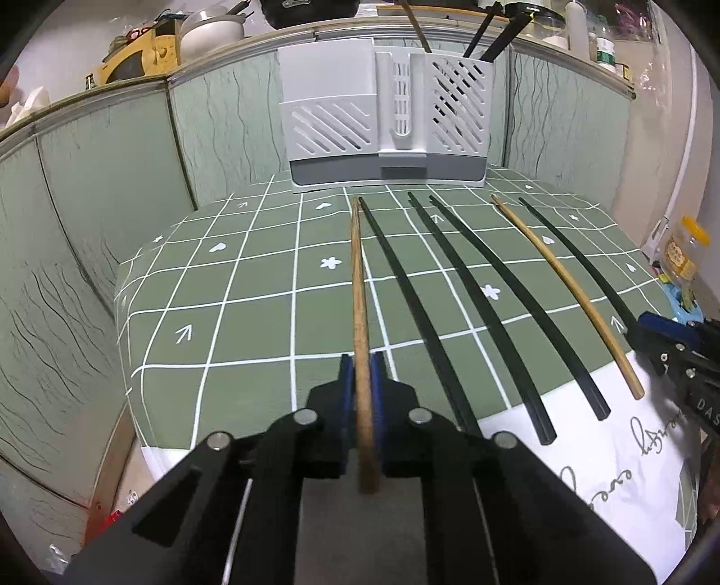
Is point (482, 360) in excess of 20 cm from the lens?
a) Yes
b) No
b
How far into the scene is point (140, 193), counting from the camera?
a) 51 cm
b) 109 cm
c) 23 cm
a
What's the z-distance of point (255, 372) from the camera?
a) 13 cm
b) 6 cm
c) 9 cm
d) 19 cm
a
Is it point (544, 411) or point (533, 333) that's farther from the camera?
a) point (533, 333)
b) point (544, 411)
a
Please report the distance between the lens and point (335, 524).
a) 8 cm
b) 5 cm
a
